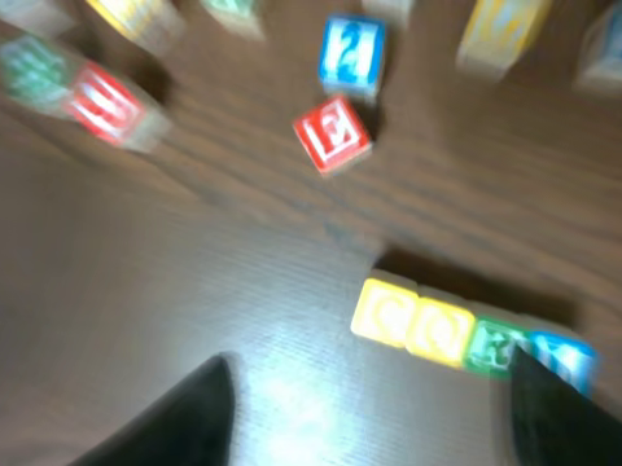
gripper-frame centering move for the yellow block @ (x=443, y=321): Right by 0.042 metres; down by 0.060 metres
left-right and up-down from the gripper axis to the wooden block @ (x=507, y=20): Right by 0.069 metres; up by 0.080 metres
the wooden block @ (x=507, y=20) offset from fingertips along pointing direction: 0.152 metres
